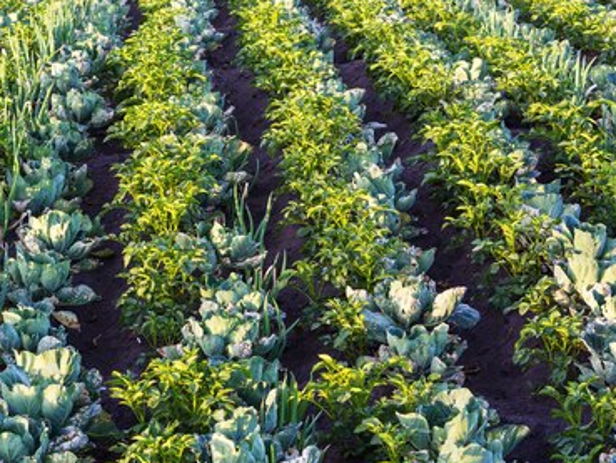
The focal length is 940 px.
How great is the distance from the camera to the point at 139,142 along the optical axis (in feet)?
22.6

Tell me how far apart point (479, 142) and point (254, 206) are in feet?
5.19

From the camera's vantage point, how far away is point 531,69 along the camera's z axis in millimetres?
7263

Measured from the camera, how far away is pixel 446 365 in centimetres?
421

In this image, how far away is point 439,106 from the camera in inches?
291

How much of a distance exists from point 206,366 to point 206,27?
7440mm

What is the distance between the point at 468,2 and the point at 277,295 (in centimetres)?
716

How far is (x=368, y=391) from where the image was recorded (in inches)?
146

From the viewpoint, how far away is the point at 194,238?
522 centimetres

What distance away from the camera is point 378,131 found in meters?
7.70

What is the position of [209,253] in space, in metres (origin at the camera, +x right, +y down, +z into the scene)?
(-0.53, 0.12, 5.02)

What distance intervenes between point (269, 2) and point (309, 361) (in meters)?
6.72

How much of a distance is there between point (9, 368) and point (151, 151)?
7.42 feet

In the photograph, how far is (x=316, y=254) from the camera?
201 inches

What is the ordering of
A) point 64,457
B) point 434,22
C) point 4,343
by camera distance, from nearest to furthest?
1. point 64,457
2. point 4,343
3. point 434,22

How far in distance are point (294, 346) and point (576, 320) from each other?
4.57 feet

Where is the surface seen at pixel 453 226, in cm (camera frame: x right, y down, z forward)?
(91, -3, 596)

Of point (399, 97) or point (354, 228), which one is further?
point (399, 97)

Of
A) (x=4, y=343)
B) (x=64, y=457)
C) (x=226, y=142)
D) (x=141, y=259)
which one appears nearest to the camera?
(x=64, y=457)

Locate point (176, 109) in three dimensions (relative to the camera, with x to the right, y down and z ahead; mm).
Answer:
(-941, -869, 6653)

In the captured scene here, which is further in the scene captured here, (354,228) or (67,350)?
(354,228)

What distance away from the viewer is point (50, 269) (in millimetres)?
4925

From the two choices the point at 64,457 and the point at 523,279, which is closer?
the point at 64,457
